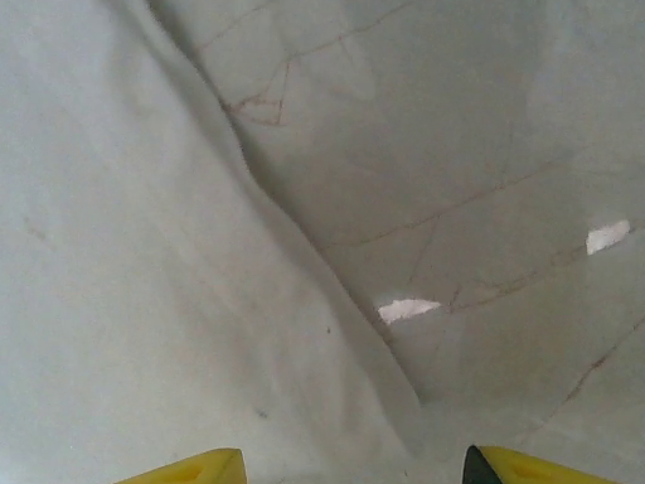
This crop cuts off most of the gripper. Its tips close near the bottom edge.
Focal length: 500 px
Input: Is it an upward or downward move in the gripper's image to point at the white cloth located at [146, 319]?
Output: Up.
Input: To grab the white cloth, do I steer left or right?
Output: Left.
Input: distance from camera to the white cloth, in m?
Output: About 0.106 m.
